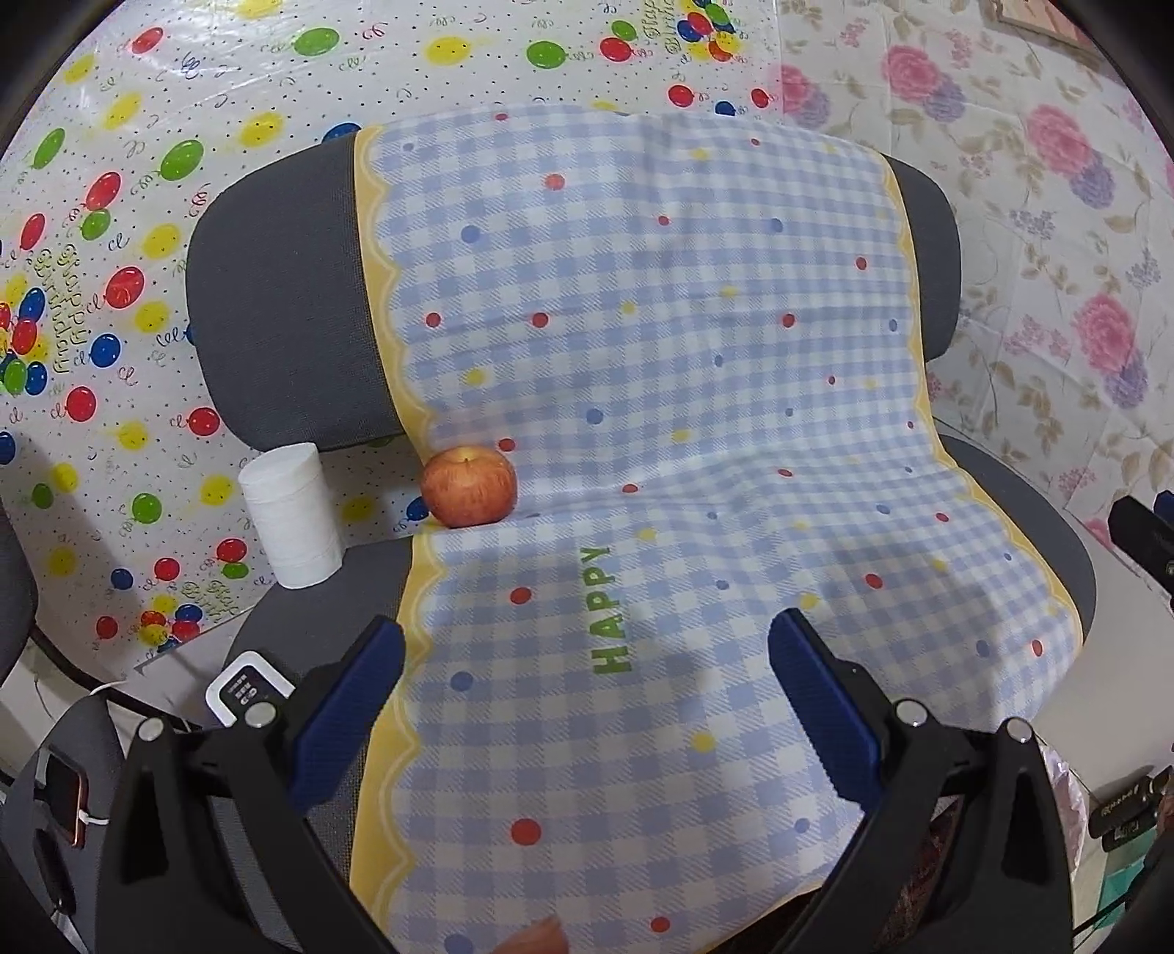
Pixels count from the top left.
If a sideways scanning beam hits the apple at (470,485) after the white roll at (283,485), is it travelling toward the left or right?
right
In the camera image, which one lacks the other on its left side: the white roll at (283,485) or the apple at (470,485)?
the white roll
